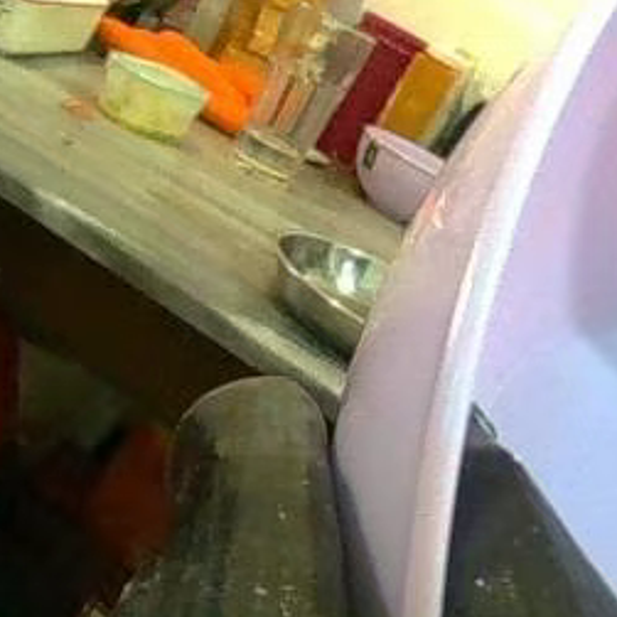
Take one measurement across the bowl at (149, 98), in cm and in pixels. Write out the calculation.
Physical size ≈ 7.9 cm
Edges: (106, 81), (195, 116)
Apparent size = √((195 - 106)² + (116 - 81)²) = 96 px
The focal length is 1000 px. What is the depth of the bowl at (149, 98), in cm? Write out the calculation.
Distance from the camera = focal length · physical size / apparent size = 1000 · 7.9 / 96 = 82.3 cm
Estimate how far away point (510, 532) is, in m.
0.065
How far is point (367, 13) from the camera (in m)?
1.122
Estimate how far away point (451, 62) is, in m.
1.065
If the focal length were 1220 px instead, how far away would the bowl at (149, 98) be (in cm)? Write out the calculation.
Distance from the camera = focal length · physical size / apparent size = 1220 · 7.9 / 96 = 100.4 cm
